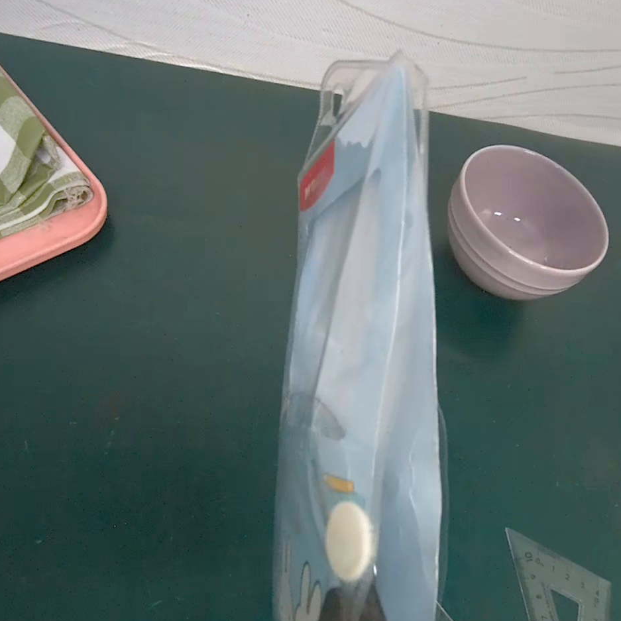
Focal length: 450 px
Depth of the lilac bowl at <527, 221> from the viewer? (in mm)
347

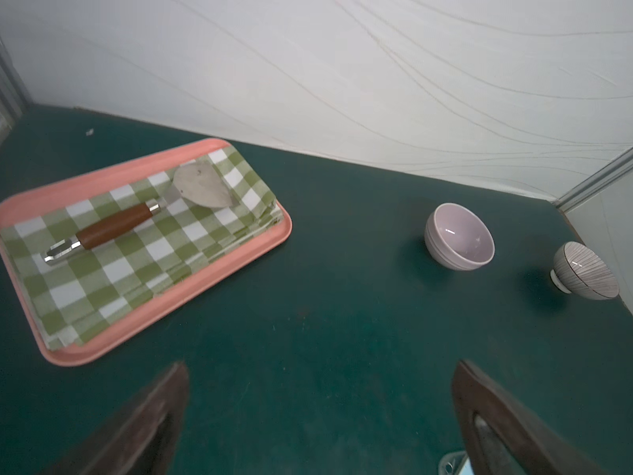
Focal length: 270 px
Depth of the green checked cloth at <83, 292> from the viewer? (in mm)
280

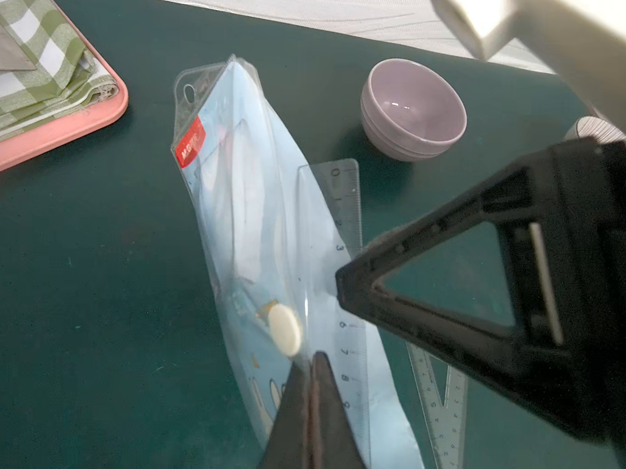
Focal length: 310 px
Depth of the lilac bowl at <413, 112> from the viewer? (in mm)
361

